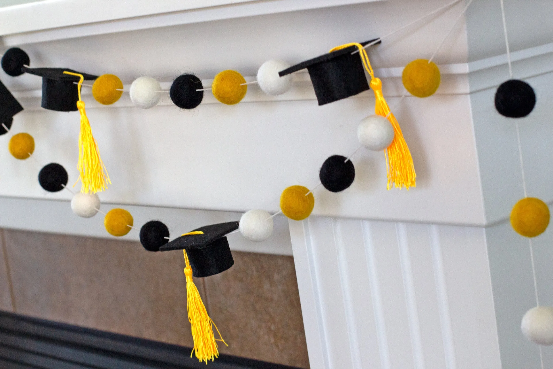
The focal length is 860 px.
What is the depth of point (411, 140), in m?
0.57
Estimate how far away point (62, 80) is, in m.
0.68
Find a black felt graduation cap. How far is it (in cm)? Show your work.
Position in the image: (335, 74)
Endpoints: (281, 76), (364, 71)
Apparent size = sqrt((364 - 281)^2 + (76 - 71)^2) = 83 px
Real size ≈ 5.2 cm
Depth = focal length * real size / apparent size = 860 * 5.2 / 83 = 53.9 cm
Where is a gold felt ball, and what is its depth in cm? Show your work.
Position in the image: (530, 217)
Endpoints: (519, 233), (541, 200)
Apparent size = sqrt((541 - 519)^2 + (233 - 200)^2) = 40 px
Real size ≈ 2.3 cm
Depth = focal length * real size / apparent size = 860 * 2.3 / 40 = 49.4 cm
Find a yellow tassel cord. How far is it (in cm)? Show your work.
Position in the image: (399, 144)
Endpoints: (356, 42), (408, 188)
Apparent size = sqrt((408 - 356)^2 + (188 - 42)^2) = 155 px
Real size ≈ 10.0 cm
Depth = focal length * real size / apparent size = 860 * 10.0 / 155 = 55.5 cm
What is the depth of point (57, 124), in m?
0.78
